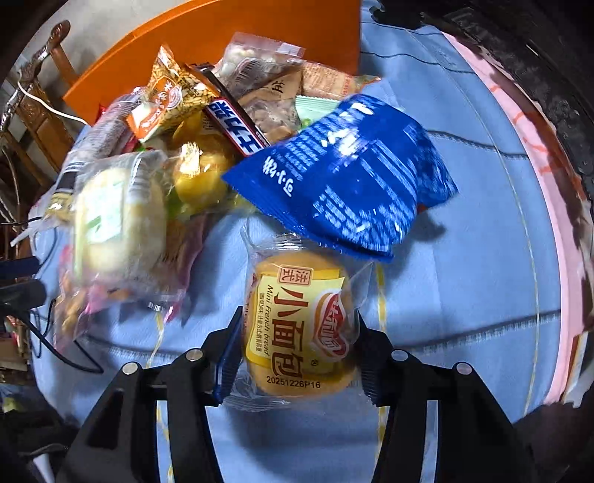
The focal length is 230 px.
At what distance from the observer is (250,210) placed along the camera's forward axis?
152mm

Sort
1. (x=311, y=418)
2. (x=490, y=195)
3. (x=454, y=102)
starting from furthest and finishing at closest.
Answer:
(x=454, y=102)
(x=490, y=195)
(x=311, y=418)

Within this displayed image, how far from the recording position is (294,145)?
0.097 meters

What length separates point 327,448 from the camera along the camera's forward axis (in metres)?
0.105

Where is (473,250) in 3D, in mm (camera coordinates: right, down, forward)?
(125, -2, 129)

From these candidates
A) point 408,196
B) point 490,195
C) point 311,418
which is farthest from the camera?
point 490,195

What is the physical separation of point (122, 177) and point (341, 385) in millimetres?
135

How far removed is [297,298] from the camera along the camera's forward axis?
8.4 cm

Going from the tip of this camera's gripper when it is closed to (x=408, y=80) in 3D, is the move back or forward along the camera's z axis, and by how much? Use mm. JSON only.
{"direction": "forward", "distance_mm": 52}

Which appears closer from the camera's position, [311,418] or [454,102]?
[311,418]

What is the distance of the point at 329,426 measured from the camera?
11.0cm

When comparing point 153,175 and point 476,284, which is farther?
point 476,284

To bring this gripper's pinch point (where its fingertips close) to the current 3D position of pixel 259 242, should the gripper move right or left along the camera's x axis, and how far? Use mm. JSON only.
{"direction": "left", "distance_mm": 26}

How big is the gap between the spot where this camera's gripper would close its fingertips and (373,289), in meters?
0.046

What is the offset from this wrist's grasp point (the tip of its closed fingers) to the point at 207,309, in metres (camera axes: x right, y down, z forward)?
(-0.060, 0.000, 0.009)

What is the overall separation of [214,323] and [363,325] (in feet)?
0.303

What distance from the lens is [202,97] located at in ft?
0.316

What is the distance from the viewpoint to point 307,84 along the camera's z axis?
0.500ft

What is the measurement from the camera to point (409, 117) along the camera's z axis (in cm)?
7.9

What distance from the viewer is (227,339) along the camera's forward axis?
8.5 cm

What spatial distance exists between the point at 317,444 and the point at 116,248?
0.523 ft

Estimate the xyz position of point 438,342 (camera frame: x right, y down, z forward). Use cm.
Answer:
(8.9, 5.6, 11.7)

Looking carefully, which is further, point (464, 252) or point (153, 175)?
point (464, 252)

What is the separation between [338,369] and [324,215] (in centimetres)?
6.2

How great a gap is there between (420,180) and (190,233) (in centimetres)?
13.7

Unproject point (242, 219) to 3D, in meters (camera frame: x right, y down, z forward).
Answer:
(-0.038, -0.023, 0.152)

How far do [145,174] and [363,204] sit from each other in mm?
101
